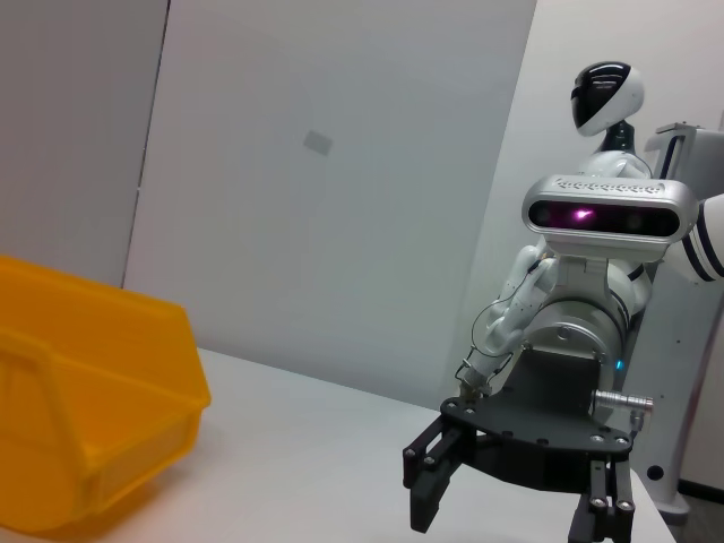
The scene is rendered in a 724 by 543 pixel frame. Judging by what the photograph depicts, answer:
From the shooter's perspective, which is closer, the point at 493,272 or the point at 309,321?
the point at 309,321

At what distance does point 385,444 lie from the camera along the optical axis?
635 mm

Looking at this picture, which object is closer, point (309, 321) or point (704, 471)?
point (309, 321)

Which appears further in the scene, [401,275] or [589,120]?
[589,120]

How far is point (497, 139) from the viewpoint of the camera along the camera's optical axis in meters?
0.745

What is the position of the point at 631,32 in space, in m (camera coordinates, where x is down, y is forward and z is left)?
(-0.745, 2.133, -0.849)

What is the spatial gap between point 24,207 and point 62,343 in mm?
164

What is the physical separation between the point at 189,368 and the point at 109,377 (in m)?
0.061

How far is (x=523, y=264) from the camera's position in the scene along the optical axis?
2057 millimetres

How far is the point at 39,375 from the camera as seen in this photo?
0.360m

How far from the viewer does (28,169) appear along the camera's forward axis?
594mm

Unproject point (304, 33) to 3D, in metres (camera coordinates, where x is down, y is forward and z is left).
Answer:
(-0.263, 0.753, 0.054)

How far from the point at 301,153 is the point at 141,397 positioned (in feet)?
1.231

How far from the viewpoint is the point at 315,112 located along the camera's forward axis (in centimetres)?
76.4

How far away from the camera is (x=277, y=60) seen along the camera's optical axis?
0.760 meters

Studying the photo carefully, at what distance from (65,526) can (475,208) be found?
51.3cm

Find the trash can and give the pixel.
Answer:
(79, 407)

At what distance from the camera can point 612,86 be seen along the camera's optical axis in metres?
1.829
